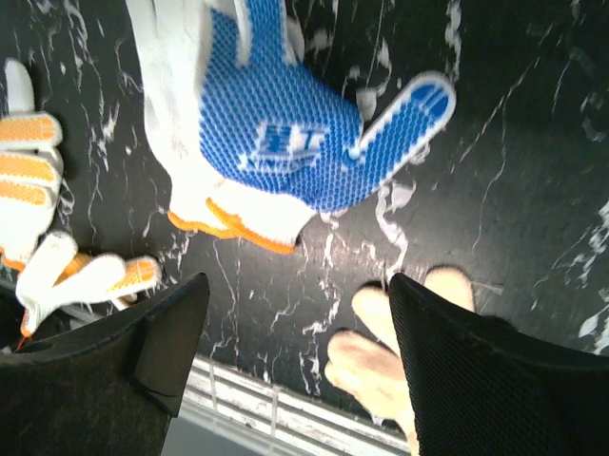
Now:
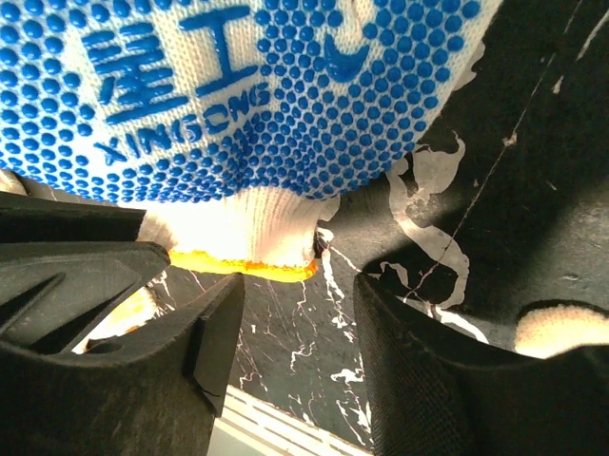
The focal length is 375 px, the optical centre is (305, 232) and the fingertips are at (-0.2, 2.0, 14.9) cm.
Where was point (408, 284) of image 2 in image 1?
[374, 256]
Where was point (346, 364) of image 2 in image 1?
[318, 318]
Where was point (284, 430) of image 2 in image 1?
[236, 398]
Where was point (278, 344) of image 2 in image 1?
[267, 307]
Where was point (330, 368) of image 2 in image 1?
[304, 323]
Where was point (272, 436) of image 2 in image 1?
[221, 406]
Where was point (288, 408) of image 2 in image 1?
[252, 369]
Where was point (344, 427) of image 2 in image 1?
[298, 377]
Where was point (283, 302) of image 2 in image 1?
[286, 271]
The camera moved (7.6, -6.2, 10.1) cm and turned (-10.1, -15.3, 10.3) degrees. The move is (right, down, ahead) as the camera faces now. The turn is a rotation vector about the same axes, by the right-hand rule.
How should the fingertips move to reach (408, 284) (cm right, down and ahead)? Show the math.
In image 1: (374, 256)
Lens distortion: small
Corrected for the turn = (374, 256) rotated by (10.1, 15.3, -10.3) degrees = (484, 165)
Disparity in y = 165 − 284 = -119 px
Pixels from centre = 165 − 232 = -67 px
Depth = (focal length × move down − pixels from centre × move ahead) ÷ disparity = (375 × (-6.2) − (-67) × 10.1) ÷ (-119) = (-2325 − (-676.7)) ÷ (-119) = -1648.3 ÷ (-119) = 13.9 cm
Right of the camera = (x − centre x) × depth ÷ focal length = (408 − 305) × 13.9 ÷ 375 = 3.8 cm
Down from the camera = (y − centre y) × depth ÷ focal length = (284 − 232) × 13.9 ÷ 375 = 1.9 cm
Offset = (right, down, depth) − fingertips = (3.8, 1.9, 13.9) − (-0.2, 2.0, 14.9) = (4.0, -0.1, -1.0) cm
Would closing now pinch that exact spot? maybe
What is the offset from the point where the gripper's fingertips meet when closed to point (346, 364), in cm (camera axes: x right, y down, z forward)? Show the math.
In image 1: (318, 318)
Lens distortion: small
Corrected for the turn = (318, 318) rotated by (10.1, 15.3, -10.3) degrees = (430, 240)
Disparity in y = 240 − 364 = -124 px
Pixels from centre = 240 − 232 = 8 px
Depth = (focal length × move down − pixels from centre × move ahead) ÷ disparity = (375 × (-6.2) − 8 × 10.1) ÷ (-124) = (-2325 − 80.8) ÷ (-124) = -2405.8 ÷ (-124) = 19.4 cm
Right of the camera = (x − centre x) × depth ÷ focal length = (346 − 305) × 19.4 ÷ 375 = 2.1 cm
Down from the camera = (y − centre y) × depth ÷ focal length = (364 − 232) × 19.4 ÷ 375 = 6.8 cm
Offset = (right, down, depth) − fingertips = (2.1, 6.8, 19.4) − (-0.2, 2.0, 14.9) = (2.3, 4.8, 4.5) cm
Would closing now pinch that exact spot? no
